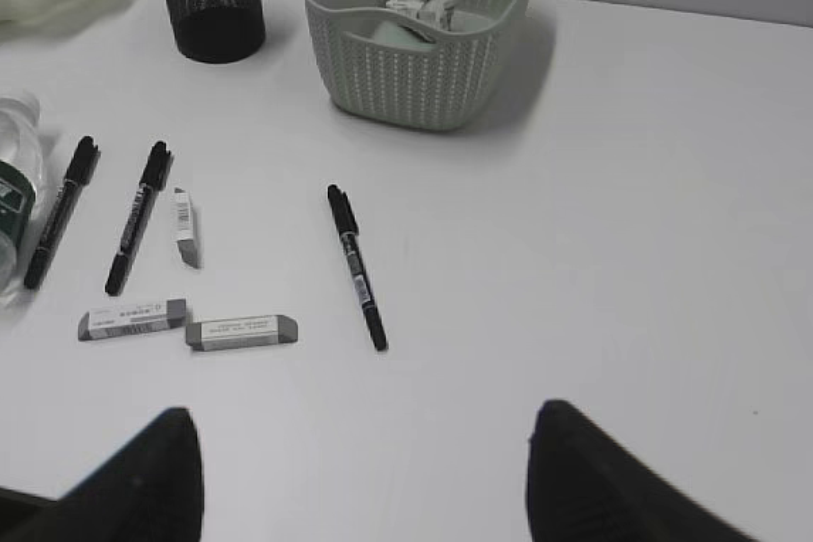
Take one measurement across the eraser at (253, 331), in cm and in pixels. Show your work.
Physical size ~ 6.4 cm
Edges: (186, 338), (297, 327)
Apparent size = sqrt((297 - 186)**2 + (338 - 327)**2) = 112 px
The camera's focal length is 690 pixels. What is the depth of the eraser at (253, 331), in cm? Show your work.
Distance = focal length * physical size / apparent size = 690 * 6.4 / 112 = 39.4 cm
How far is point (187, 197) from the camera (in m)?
0.46
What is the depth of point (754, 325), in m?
0.42
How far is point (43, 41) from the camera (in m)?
0.60
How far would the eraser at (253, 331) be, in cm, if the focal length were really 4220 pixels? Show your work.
Distance = focal length * physical size / apparent size = 4220 * 6.4 / 112 = 241.1 cm
